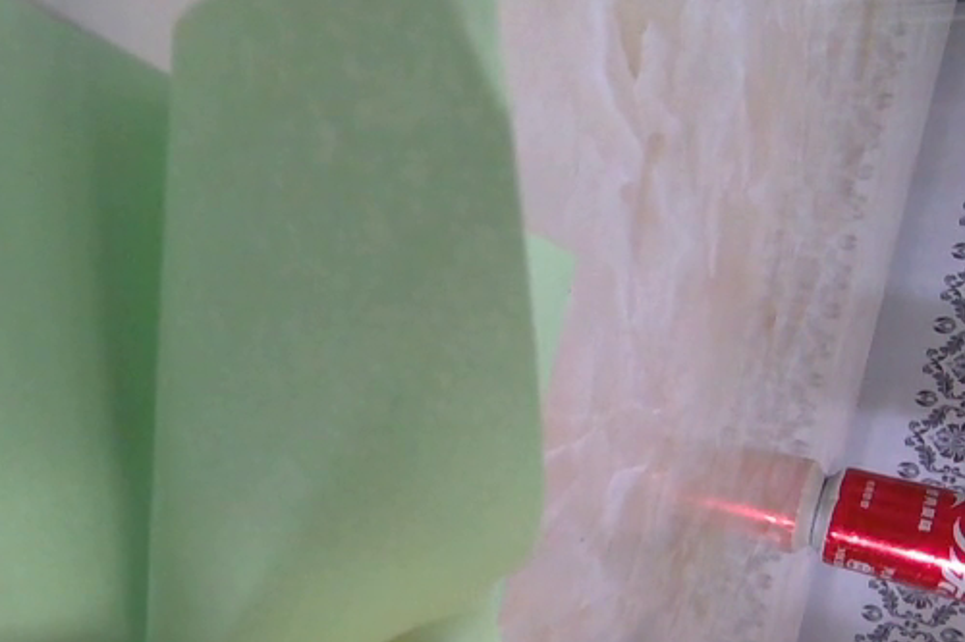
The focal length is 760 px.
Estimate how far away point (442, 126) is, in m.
0.064
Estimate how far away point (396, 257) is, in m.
0.067
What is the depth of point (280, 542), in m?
0.069
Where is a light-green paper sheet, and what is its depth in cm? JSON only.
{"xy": [89, 592], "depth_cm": 5.8}
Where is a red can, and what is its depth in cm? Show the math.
Pixel: (960, 544)
Endpoints: (913, 585), (940, 489)
Apparent span = √((940 − 913)² + (585 − 489)²) = 100 px
Physical span ≈ 6.2 cm
Depth = focal length × physical span ÷ apparent span = 760 × 6.2 ÷ 100 = 47.1 cm
